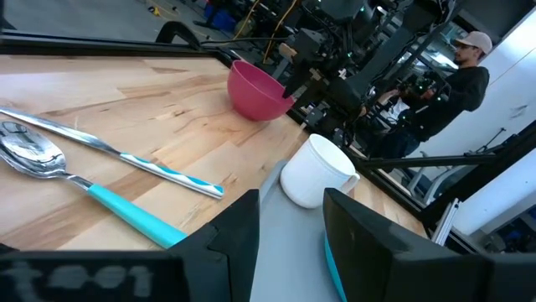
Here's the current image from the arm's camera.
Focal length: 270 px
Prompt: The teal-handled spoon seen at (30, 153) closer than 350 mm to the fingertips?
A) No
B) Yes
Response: B) Yes

